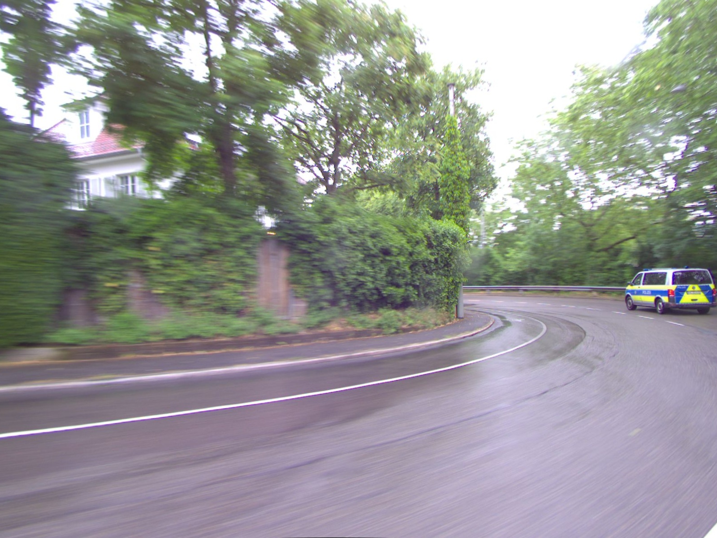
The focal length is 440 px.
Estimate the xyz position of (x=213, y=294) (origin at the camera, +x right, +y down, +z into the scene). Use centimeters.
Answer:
(-311, 52, 928)

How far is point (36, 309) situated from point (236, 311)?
376 centimetres

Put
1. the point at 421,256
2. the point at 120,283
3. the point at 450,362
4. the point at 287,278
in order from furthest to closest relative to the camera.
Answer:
the point at 450,362 > the point at 421,256 > the point at 287,278 > the point at 120,283

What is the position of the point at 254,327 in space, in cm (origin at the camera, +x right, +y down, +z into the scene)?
(-230, 124, 958)

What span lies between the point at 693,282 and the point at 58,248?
2259 cm

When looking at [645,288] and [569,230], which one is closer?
[645,288]

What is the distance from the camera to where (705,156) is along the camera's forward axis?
21630 millimetres

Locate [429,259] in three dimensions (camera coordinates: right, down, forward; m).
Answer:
(2.60, -0.34, 16.34)

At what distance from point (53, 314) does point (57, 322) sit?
1.19 ft

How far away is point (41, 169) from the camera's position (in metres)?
6.91

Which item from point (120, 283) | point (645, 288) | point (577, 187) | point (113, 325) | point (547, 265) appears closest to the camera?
point (113, 325)

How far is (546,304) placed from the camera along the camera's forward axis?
1052 inches

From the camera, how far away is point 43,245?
694cm

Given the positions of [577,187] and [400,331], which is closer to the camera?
[400,331]

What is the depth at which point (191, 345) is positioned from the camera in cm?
849

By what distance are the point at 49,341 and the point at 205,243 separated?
328cm

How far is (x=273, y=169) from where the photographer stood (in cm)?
971

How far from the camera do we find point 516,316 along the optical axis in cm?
1978

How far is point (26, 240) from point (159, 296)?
2527 millimetres

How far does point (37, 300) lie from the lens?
6.96 metres

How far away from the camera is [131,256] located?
8508mm

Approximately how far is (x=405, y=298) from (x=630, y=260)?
23764 millimetres

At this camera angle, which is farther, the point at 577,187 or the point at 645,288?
the point at 577,187
